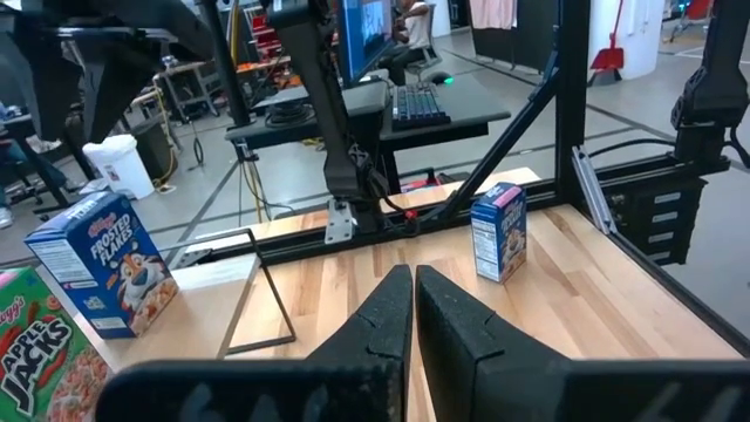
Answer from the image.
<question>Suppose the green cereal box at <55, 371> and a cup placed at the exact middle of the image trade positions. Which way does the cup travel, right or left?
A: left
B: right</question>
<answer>A</answer>
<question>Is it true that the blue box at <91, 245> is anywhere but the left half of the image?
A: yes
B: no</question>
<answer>B</answer>
